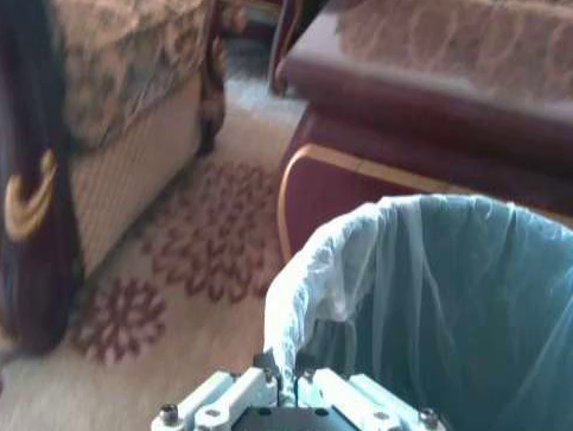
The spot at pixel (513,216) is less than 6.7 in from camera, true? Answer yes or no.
no
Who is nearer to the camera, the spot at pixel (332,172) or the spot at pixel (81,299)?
spot at pixel (332,172)
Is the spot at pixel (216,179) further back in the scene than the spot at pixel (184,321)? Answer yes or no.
yes
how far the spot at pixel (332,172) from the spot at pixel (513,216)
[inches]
14.0
